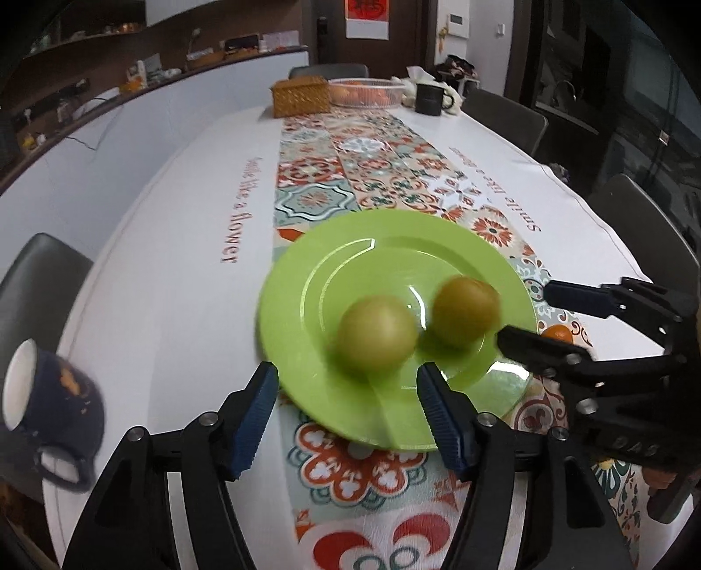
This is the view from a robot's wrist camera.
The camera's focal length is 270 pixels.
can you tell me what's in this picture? a green plate with two round yellowish fruits sits on a long white table with a colorful tile pattern, with black gripper jaws in front, a dark mug on the left and a basket and another mug toward the back.
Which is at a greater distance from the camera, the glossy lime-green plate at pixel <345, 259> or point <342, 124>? point <342, 124>
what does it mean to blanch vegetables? boil them briefly, then cool them in ice water
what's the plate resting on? a white table with a patterned runner design
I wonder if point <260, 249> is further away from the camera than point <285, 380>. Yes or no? yes
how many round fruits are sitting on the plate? there are two round fruits on the plate.
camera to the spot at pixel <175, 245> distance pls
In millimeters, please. roughly 273 mm
